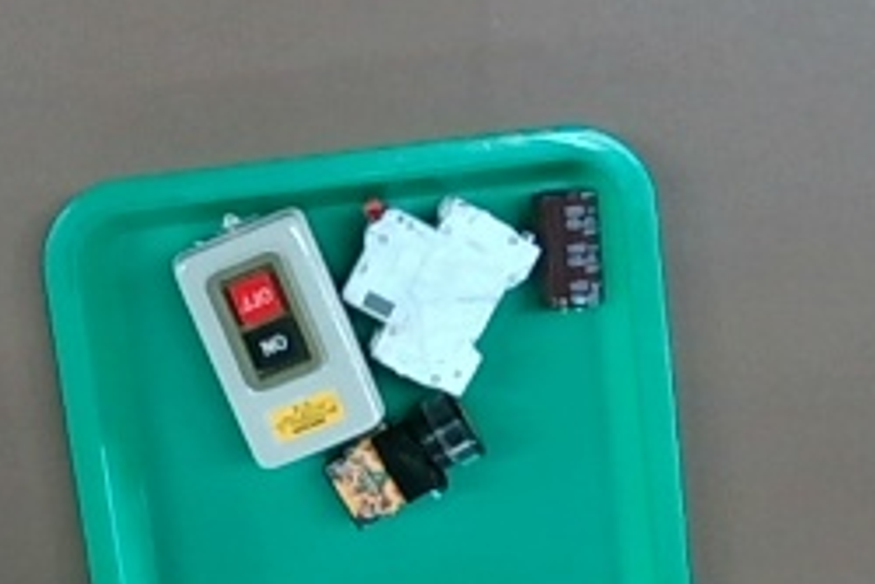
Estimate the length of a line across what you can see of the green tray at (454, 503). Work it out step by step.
Physical span: about 26.2 cm
Endpoints: (90, 548), (680, 476)
Span in pixels = sqrt((680 - 90)^2 + (548 - 476)^2) = 594 px
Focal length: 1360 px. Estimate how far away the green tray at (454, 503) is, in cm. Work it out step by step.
Distance from the camera = focal length * physical span / span in pixels = 1360 * 26.2 / 594 = 60.0 cm
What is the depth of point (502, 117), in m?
0.600
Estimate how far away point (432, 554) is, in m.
0.627
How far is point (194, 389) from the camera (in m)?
0.610
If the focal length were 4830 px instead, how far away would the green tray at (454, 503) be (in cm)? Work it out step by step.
Distance from the camera = focal length * physical span / span in pixels = 4830 * 26.2 / 594 = 213.0 cm
